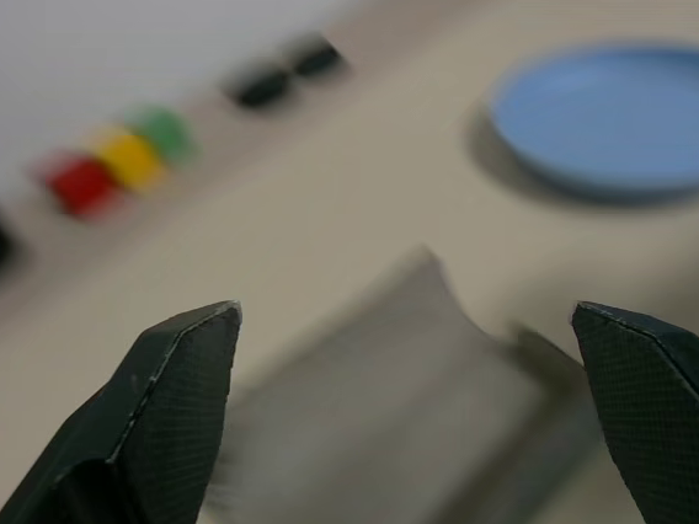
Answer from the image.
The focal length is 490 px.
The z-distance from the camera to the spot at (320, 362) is 0.239 m.
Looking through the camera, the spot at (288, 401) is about 0.226 m away.
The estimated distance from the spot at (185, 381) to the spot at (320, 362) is 0.168 m.
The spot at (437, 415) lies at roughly 0.206 m from the camera.
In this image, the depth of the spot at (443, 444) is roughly 0.196 m.
